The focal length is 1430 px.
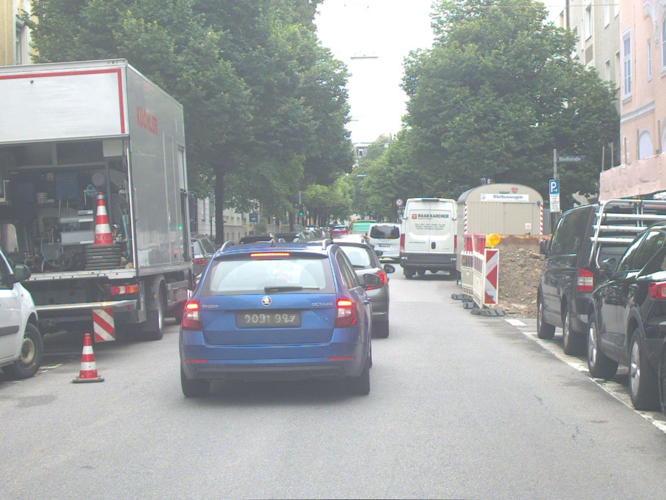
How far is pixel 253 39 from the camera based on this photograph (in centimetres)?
3814

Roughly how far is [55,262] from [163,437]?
34.3ft

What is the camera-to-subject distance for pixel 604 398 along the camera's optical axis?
1343 centimetres

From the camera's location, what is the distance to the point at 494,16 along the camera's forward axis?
183 feet

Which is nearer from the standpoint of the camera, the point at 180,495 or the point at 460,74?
the point at 180,495

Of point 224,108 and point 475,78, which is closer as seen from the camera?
point 224,108

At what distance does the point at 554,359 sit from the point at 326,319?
5.82 m

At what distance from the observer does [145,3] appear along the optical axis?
123ft

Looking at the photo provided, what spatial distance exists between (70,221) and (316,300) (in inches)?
384

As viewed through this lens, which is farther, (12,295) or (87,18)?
(87,18)

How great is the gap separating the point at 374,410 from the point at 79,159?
31.5ft

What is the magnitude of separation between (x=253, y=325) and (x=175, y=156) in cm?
1031

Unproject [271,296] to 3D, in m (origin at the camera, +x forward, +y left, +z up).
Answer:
(12.35, 0.53, -0.39)

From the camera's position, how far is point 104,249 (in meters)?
21.6

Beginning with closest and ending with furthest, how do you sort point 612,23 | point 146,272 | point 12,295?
point 12,295, point 146,272, point 612,23

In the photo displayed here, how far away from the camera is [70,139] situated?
1908 cm

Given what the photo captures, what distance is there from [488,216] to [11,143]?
70.4 feet

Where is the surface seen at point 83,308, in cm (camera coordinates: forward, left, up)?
(1735, 303, -71)

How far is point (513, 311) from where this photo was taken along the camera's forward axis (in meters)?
26.7

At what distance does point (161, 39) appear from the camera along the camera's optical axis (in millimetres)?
35216

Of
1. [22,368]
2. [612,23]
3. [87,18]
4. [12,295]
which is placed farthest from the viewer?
[612,23]

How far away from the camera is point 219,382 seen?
12566mm

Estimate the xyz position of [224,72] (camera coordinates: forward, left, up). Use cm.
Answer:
(3560, 270, 440)
